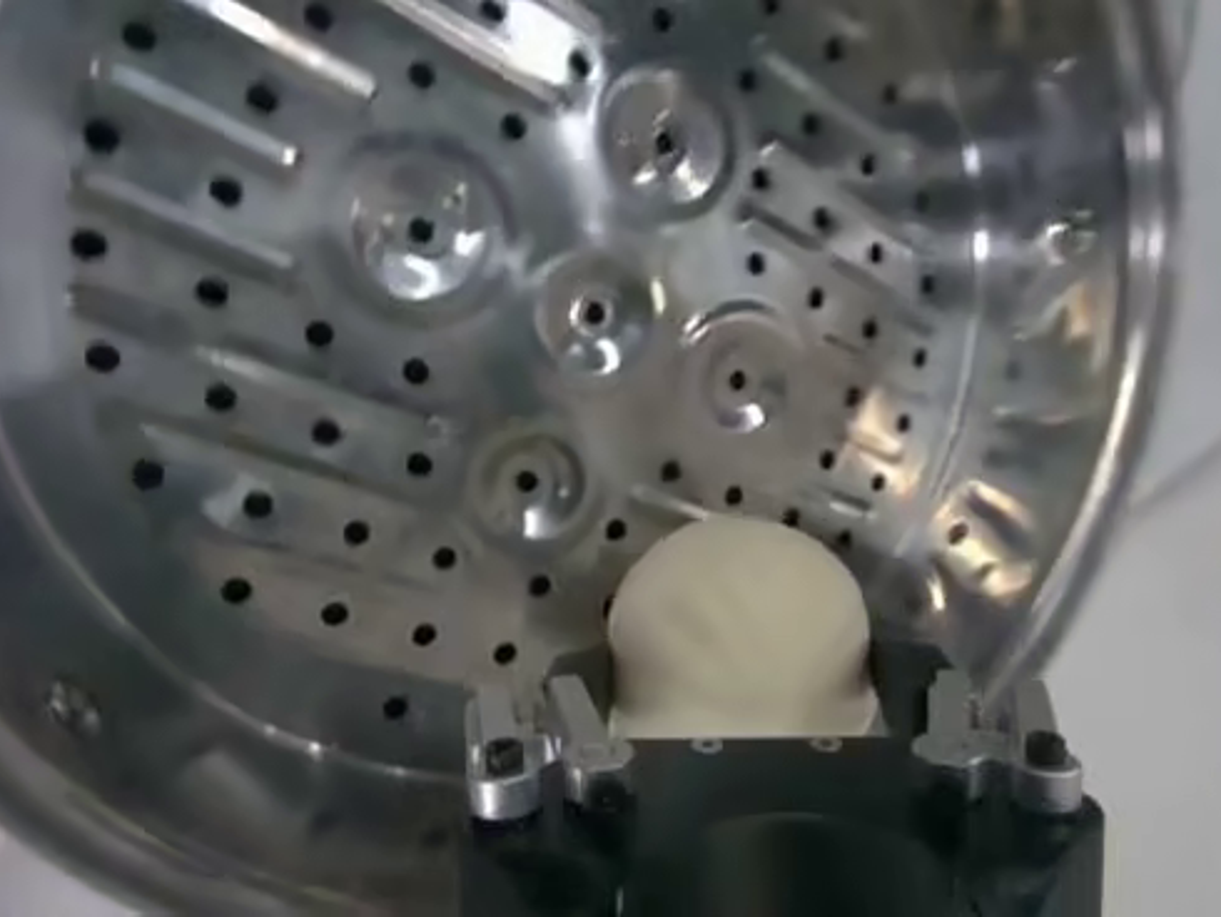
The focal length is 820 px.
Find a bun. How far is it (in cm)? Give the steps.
Pixel: (736, 629)
Opposite edges: (609, 627), (868, 627)
Size in the image = 868 - 609 = 259 px
True size: about 7.2 cm
Distance from the camera = focal length * true size / size in the image = 820 * 7.2 / 259 = 22.8 cm
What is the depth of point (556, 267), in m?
0.22
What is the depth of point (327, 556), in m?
0.21
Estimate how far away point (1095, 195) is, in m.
0.24
